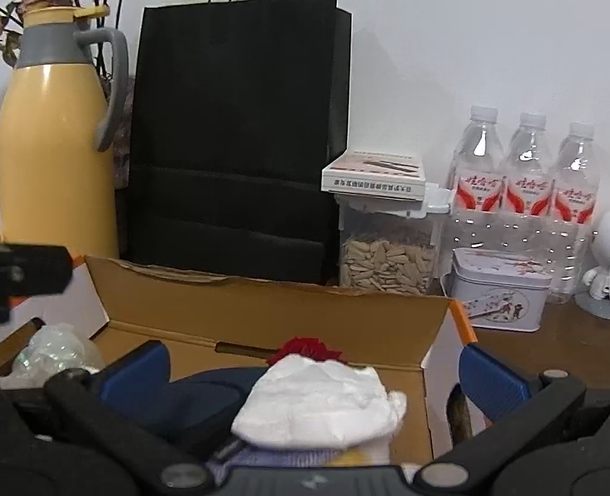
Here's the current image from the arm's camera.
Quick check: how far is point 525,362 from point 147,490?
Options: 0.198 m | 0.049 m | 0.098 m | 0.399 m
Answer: 0.399 m
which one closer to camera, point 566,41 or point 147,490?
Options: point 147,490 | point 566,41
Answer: point 147,490
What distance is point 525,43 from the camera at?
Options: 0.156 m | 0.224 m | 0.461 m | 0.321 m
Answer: 0.461 m
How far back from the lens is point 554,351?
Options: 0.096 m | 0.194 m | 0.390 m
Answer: 0.390 m
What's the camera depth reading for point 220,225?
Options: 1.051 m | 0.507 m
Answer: 0.507 m
